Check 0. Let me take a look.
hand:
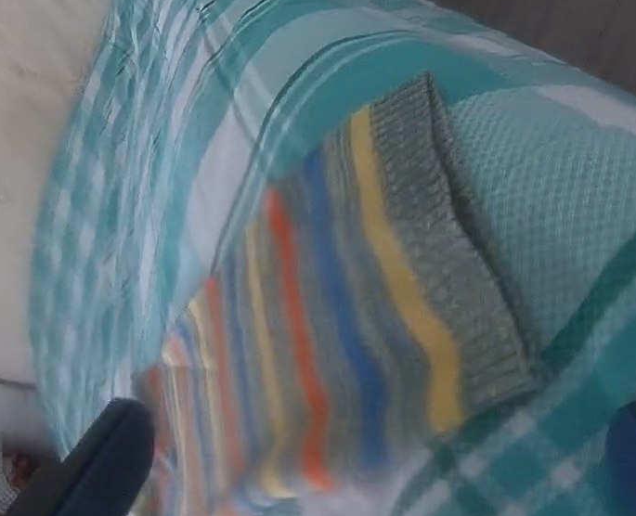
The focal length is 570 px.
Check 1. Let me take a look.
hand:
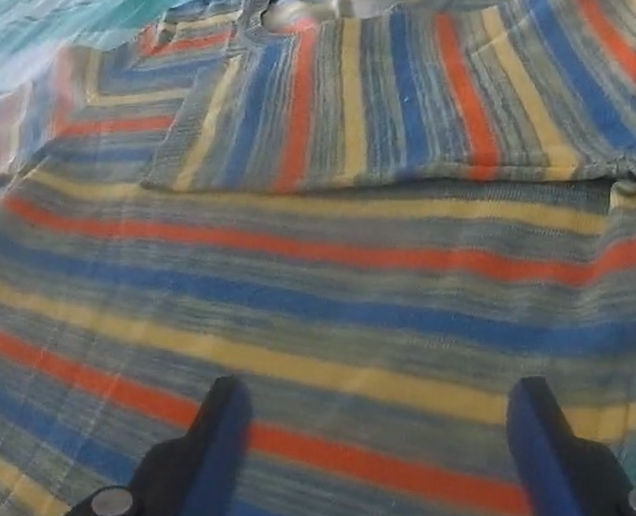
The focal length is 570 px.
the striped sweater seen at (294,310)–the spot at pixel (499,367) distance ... 3 in
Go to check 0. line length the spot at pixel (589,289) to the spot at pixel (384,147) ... 3 in
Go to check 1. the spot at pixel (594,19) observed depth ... 9 in
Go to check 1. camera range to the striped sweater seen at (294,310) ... 8 in
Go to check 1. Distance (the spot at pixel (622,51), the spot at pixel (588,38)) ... 1 in
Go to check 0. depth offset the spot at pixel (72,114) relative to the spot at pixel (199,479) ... 45 in
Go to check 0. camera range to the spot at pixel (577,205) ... 5 in
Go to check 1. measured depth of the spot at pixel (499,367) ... 6 in
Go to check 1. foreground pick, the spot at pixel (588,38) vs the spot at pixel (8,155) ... The spot at pixel (588,38)
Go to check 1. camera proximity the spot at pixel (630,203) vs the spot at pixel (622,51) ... The spot at pixel (630,203)
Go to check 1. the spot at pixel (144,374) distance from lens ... 8 in
